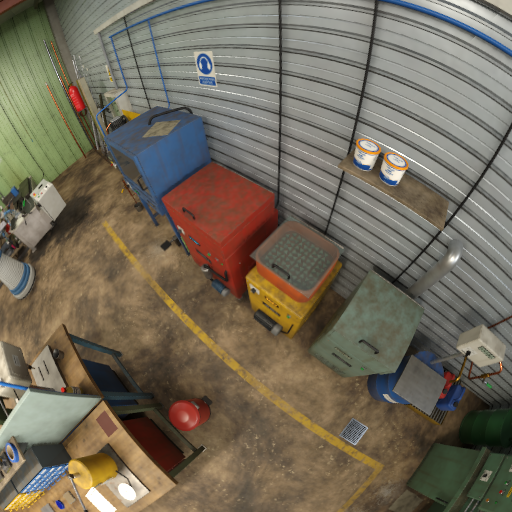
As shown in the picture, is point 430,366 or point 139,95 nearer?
point 430,366

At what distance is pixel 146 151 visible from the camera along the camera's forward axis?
1385 mm

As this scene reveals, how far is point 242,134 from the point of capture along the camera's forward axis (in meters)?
1.552

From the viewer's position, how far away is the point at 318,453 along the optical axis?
1436mm

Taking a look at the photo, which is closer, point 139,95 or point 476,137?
point 476,137

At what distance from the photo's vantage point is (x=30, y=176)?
9.804 ft

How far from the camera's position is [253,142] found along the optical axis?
5.009ft

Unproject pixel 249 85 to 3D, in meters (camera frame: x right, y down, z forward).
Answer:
(-0.040, -1.045, 1.162)

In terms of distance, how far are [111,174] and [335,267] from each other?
405.8 cm

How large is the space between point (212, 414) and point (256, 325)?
36.41 inches

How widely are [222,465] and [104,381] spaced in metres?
1.245

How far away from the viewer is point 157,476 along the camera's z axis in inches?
30.77

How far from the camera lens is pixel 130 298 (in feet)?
7.456

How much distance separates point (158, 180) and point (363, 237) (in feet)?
5.094

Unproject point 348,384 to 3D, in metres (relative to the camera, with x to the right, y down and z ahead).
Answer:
(0.823, 1.144, 1.743)

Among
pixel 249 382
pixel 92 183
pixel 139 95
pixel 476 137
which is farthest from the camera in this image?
pixel 92 183

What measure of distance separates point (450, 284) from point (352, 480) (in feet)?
6.063

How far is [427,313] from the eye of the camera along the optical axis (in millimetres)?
1416

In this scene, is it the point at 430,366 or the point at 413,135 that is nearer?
the point at 413,135

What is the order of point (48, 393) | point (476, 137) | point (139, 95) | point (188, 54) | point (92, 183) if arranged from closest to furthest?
point (476, 137), point (48, 393), point (188, 54), point (139, 95), point (92, 183)

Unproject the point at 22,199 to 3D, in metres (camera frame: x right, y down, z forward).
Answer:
(-3.940, -0.953, 2.425)

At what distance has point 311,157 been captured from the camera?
4.229ft

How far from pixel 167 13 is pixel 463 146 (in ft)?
6.552
